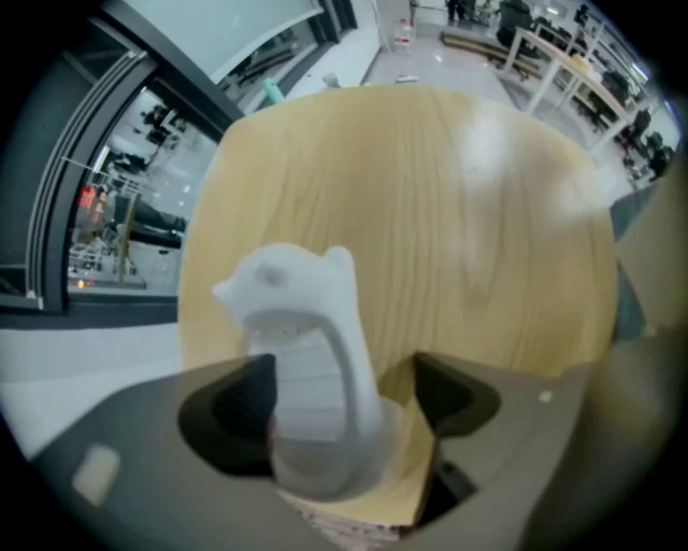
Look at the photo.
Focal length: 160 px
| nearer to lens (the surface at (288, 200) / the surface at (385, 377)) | the surface at (385, 377) |
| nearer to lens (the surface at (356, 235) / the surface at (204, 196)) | the surface at (356, 235) |
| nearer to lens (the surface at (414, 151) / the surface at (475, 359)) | the surface at (475, 359) |
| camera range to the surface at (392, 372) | 4.2 inches |
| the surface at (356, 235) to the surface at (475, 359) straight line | 5.3 inches |
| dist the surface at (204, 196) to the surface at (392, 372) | 12.3 inches |
